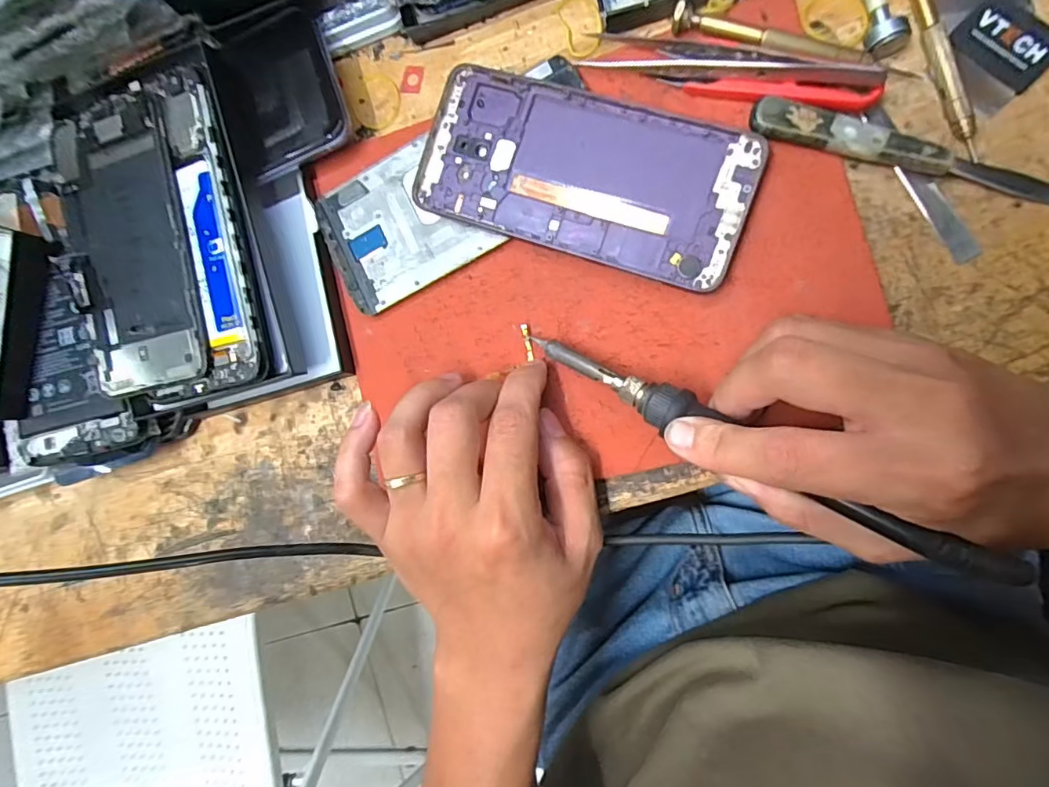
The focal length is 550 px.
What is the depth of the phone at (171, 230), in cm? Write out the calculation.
Edge pixels: (139, 80), (199, 394)
True size parallel to the image plane ≈ 15.9 cm
Size in the image = √((199 − 139)² + (394 − 80)²) = 320 px
Depth = focal length × true size ÷ size in the image = 550 × 15.9 ÷ 320 = 27.3 cm
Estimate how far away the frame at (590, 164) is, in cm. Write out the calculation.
Edge pixels: (431, 126), (747, 219)
True size parallel to the image plane ≈ 15.7 cm
Size in the image = √((747 − 431)² + (219 − 126)²) = 329 px
Depth = focal length × true size ÷ size in the image = 550 × 15.7 ÷ 329 = 26.2 cm
